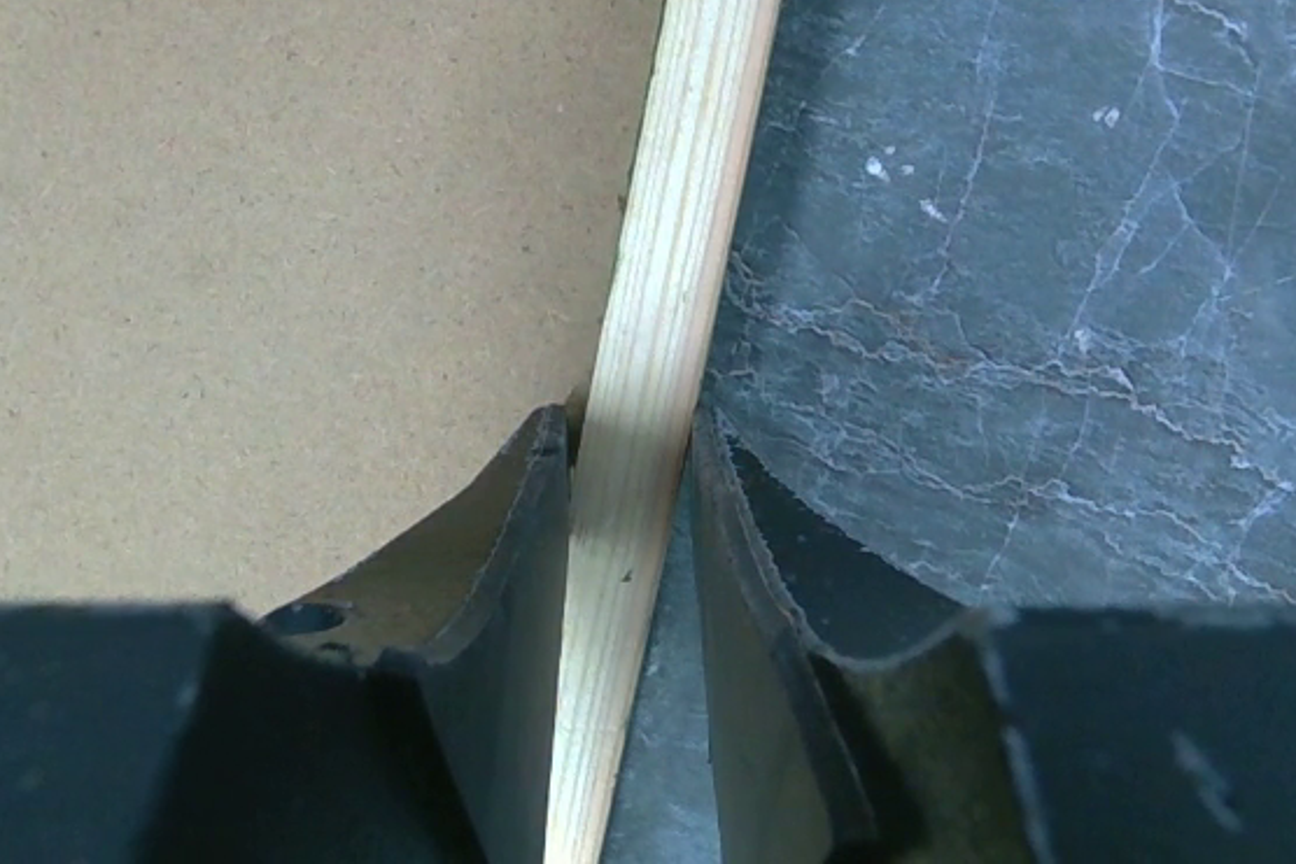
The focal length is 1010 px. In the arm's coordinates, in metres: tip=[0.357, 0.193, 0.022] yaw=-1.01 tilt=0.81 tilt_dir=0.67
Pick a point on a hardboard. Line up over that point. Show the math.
Hardboard: pixel (159, 31)
Spot straight below the gripper: (630, 424)
Offset right in the picture ≈ -0.074 m
Offset up in the picture ≈ 0.059 m
Picture right, in the arm's axes = (cos(yaw), sin(yaw)) = (cos(-1.01), sin(-1.01)) = (0.532, -0.847)
Picture up, in the arm's axes = (-sin(yaw), cos(yaw)) = (0.847, 0.532)
Move = offset right × picture right + offset up × picture up = -0.074 × (0.532, -0.847) + 0.059 × (0.847, 0.532) = (0.011, 0.094) m
Goal = tip + move = (0.357, 0.193) + (0.011, 0.094) = (0.368, 0.287) m
Distance to move = √(0.011² + 0.094²) = 0.095 m
Lined up before moving (within 0.02 m)? 0.095 ≥ 0.02, so no
